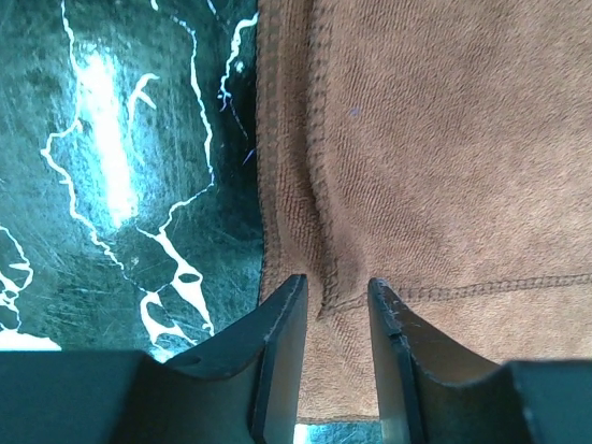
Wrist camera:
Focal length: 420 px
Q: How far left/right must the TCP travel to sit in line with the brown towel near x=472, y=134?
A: Right: 5.0 centimetres.
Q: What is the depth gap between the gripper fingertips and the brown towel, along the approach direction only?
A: 4.8 centimetres.
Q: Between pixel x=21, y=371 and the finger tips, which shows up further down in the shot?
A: Pixel x=21, y=371.
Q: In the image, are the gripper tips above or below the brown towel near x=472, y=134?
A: Below.
